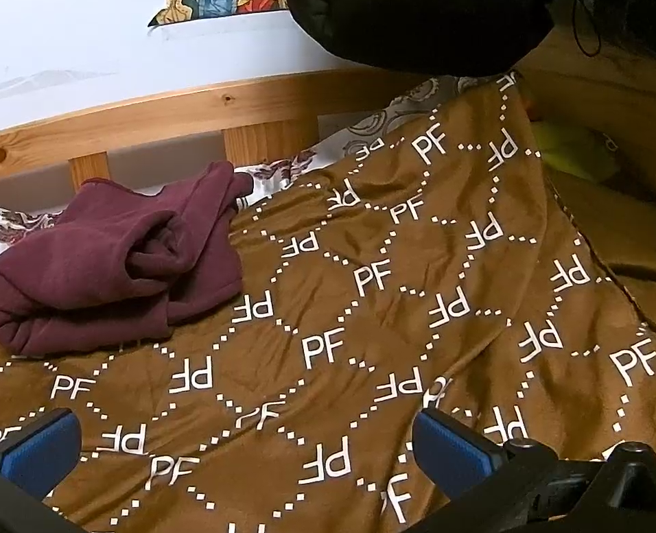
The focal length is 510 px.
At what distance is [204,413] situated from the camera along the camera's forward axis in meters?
0.363

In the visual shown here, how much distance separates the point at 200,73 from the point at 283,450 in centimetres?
51.0

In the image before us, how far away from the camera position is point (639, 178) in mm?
444

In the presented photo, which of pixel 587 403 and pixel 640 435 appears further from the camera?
pixel 587 403

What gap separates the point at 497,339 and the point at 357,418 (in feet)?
0.352

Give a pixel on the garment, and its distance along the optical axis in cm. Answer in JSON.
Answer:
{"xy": [111, 272], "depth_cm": 34.3}

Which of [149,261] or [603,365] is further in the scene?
[149,261]

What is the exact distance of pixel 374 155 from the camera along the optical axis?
0.498 meters

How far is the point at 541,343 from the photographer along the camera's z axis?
1.056 feet

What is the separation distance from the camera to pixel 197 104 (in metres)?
0.587

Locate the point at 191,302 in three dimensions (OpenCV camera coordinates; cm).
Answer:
(-10.8, 2.9, 39.8)

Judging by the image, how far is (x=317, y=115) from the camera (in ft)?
2.092

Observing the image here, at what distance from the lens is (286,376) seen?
385 mm

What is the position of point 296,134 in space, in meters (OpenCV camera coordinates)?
(-0.037, -0.167, 0.639)

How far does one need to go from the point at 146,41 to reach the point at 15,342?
1.407ft

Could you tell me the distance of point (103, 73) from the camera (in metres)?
0.595

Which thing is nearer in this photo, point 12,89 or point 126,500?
point 126,500

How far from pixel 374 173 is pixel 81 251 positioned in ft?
0.903
